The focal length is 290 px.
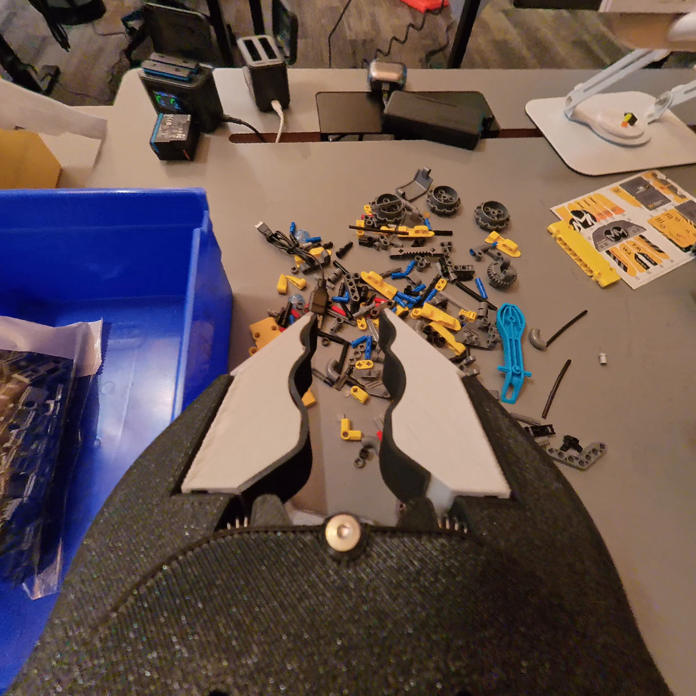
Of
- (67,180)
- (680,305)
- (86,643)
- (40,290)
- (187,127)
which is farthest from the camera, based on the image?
(67,180)

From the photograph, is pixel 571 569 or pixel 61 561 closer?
pixel 571 569

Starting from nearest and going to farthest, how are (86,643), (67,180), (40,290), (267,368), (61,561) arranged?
(86,643), (267,368), (61,561), (40,290), (67,180)

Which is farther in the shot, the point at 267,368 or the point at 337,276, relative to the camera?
the point at 337,276

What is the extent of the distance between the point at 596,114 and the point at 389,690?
644 millimetres

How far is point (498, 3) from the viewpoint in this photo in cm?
232.6

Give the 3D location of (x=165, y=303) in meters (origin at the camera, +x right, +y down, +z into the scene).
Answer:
(-0.170, -0.042, 0.272)

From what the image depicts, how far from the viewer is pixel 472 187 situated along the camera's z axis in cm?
36.1

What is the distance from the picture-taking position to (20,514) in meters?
0.17

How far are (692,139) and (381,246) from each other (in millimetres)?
503

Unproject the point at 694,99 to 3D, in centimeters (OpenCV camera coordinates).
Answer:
(55.3, -39.6, 46.6)

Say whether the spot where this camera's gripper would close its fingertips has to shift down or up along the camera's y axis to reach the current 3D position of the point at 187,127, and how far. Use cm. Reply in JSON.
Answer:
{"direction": "up", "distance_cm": 24.3}

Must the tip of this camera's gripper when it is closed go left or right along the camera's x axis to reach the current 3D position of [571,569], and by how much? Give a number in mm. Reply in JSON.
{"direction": "right", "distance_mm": 39}

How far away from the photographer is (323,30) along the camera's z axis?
6.620 feet

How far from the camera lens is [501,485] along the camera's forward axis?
6.4cm

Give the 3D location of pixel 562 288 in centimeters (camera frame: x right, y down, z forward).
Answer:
(22.4, -6.3, 30.5)

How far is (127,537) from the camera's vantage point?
55 mm

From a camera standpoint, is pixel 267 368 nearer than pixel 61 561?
Yes

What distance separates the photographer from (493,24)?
2.17 m

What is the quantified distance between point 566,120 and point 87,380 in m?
0.66

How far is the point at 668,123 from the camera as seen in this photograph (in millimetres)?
428

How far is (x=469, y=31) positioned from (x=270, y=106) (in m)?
1.84

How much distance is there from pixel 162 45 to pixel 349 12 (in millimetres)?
2787

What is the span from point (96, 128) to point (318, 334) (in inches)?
15.58

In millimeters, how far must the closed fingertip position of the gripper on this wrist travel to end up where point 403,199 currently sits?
249

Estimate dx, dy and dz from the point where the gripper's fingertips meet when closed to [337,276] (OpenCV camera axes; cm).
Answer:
(-1.0, -5.6, 13.6)

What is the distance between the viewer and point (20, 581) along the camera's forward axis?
0.577 ft
